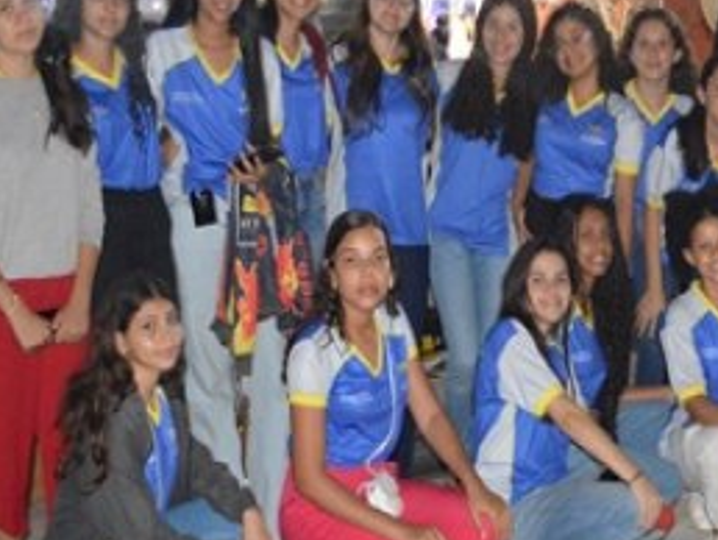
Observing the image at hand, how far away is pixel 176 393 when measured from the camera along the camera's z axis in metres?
4.66

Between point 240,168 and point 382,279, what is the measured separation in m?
0.82

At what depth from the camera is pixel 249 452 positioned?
5413mm

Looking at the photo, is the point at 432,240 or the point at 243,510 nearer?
the point at 243,510

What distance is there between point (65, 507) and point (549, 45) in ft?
8.45

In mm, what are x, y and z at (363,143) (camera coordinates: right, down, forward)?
(20, -456, 5407)

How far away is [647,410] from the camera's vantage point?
5449 mm

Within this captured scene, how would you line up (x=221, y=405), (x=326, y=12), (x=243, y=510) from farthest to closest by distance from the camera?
(x=326, y=12) → (x=221, y=405) → (x=243, y=510)

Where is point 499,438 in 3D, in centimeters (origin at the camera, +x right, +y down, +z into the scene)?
(46, 55, 480)

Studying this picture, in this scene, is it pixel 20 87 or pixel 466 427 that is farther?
pixel 466 427

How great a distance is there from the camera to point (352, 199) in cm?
548

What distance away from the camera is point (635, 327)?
18.5ft

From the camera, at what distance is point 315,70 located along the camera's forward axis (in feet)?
17.5

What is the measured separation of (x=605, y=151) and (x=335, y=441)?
1.78m

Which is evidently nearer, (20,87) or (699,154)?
(20,87)

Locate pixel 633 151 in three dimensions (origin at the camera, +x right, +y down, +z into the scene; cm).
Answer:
(106, -46, 567)

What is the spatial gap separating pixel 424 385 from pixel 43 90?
4.76 ft

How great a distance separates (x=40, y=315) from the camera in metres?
4.60

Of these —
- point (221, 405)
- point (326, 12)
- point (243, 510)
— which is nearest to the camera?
point (243, 510)

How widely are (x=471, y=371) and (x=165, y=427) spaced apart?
1.63 m

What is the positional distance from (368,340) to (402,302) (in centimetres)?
103

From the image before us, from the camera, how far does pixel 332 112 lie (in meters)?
5.38

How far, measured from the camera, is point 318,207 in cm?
537
